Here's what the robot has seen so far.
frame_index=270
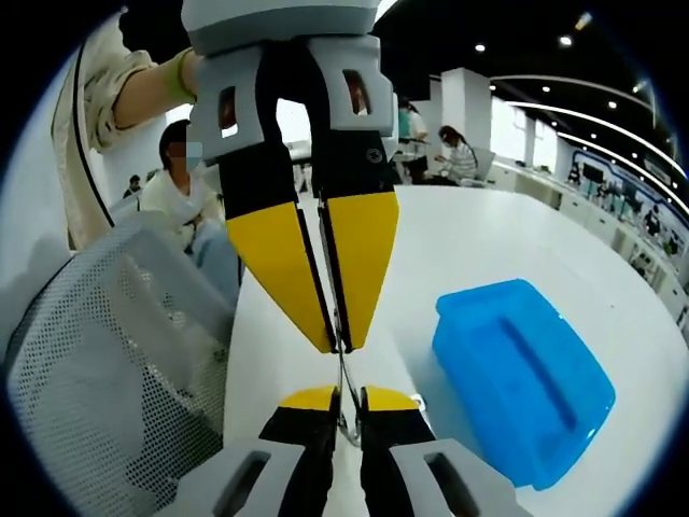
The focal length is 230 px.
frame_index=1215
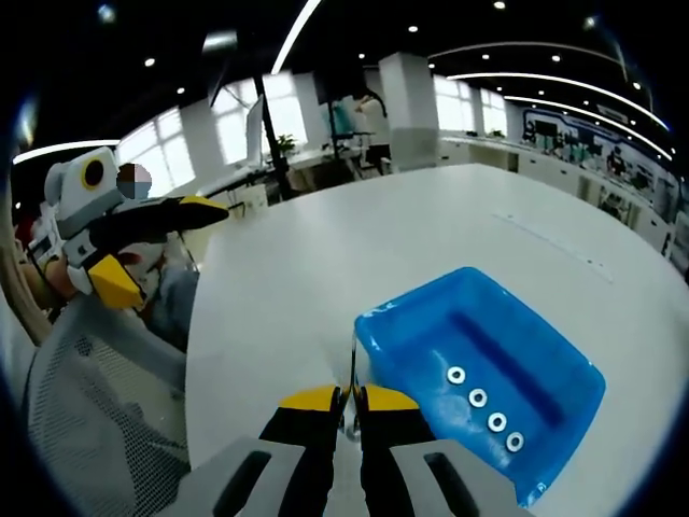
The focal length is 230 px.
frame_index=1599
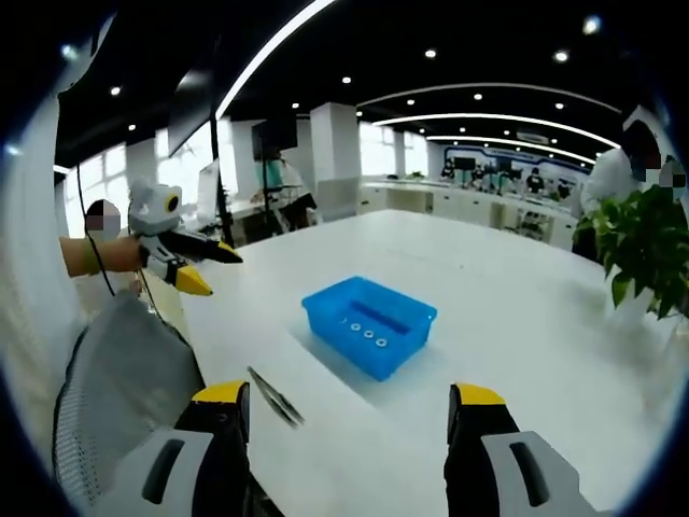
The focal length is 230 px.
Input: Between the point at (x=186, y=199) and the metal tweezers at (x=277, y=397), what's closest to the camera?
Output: The metal tweezers at (x=277, y=397).
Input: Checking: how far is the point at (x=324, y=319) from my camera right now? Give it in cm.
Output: Approximately 30.6 cm.
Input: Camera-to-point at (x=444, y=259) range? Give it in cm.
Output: Approximately 59.2 cm.
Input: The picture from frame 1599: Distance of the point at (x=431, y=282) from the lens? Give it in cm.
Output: Approximately 47.6 cm.
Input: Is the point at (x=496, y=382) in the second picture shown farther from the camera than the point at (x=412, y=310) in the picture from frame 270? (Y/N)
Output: N.
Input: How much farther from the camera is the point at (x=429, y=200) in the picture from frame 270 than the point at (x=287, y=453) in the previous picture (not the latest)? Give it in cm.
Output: 51.6 cm.
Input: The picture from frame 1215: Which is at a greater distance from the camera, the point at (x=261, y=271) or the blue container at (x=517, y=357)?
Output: The point at (x=261, y=271).
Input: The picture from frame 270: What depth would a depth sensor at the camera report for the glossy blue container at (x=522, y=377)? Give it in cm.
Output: Approximately 14.7 cm.
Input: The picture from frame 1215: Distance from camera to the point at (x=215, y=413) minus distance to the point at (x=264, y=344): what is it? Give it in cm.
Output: Approximately -6.5 cm.
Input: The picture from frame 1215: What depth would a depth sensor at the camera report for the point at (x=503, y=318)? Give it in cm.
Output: Approximately 15.3 cm.
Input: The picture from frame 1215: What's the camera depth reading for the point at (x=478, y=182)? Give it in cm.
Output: Approximately 59.6 cm.
